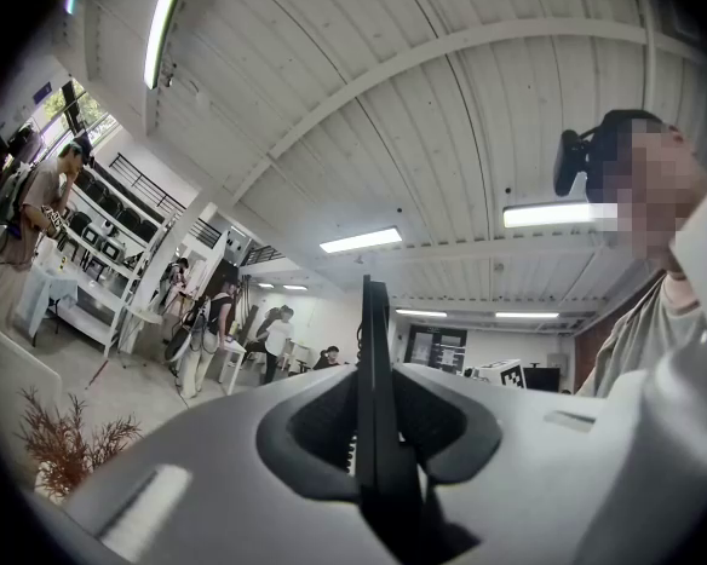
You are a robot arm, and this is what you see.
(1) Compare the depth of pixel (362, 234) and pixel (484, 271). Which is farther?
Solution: pixel (484, 271)
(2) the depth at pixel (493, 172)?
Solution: 1.19m
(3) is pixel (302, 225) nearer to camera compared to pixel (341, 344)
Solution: yes
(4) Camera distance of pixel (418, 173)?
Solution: 1.52m
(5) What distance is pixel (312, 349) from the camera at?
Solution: 4.51m
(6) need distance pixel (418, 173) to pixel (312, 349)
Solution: 4.39m
